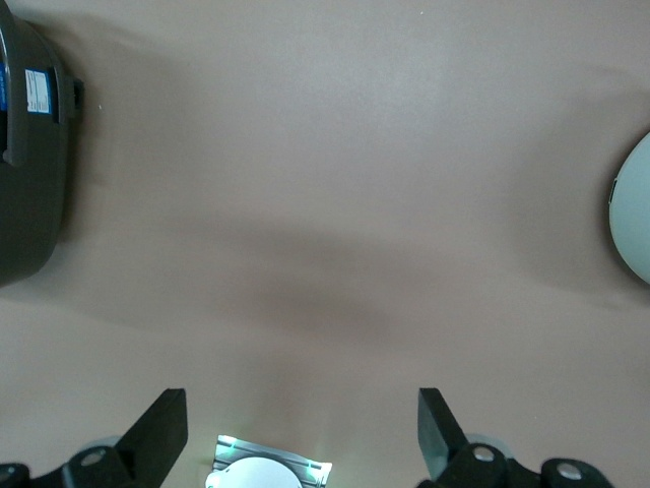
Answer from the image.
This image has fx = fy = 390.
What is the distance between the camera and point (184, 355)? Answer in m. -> 0.615m
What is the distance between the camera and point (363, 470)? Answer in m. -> 0.646m
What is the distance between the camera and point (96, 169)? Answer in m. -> 0.550m
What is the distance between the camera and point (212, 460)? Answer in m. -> 0.660m
